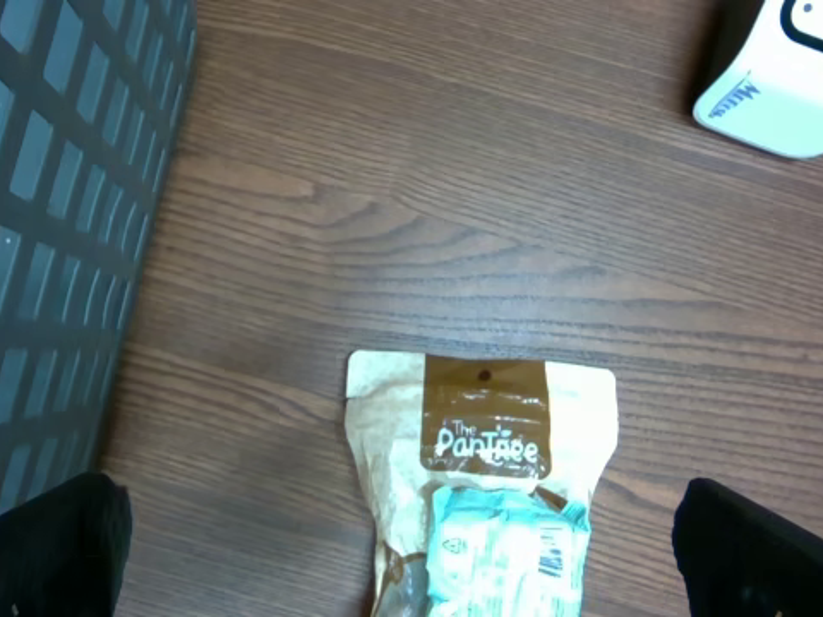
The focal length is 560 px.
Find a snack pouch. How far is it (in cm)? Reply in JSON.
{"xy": [482, 436], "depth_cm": 29.6}
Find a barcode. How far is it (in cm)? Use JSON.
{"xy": [551, 563], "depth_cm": 26.8}
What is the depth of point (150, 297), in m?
0.330
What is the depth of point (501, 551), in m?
0.271
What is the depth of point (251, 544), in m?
0.318
